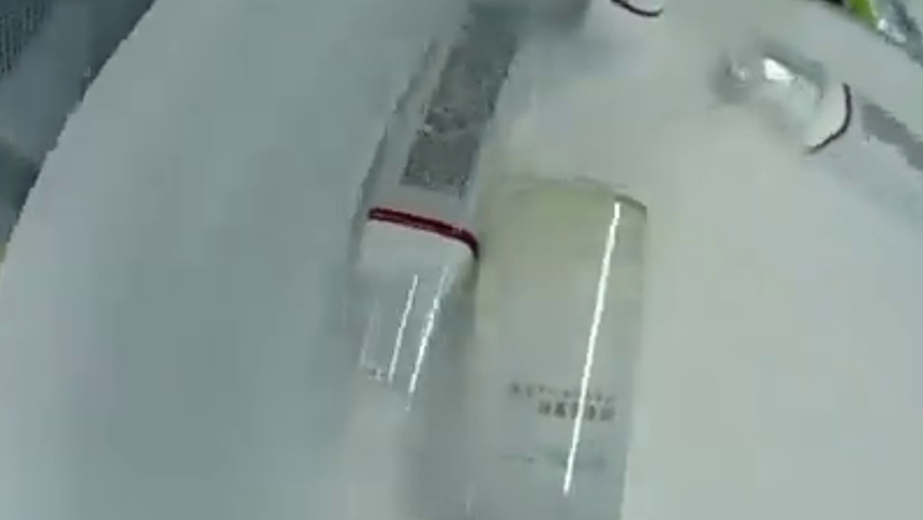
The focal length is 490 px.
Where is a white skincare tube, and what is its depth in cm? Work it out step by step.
Location: (557, 305)
Edges: (471, 478), (621, 493)
Span in pixels = √((621 - 471)² + (493 - 478)²) = 151 px
Actual span ≈ 3.2 cm
Depth = focal length × actual span / span in pixels = 490 × 3.2 / 151 = 10.4 cm
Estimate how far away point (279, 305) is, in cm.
13.0
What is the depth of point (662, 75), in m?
0.162
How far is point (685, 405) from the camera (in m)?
0.149
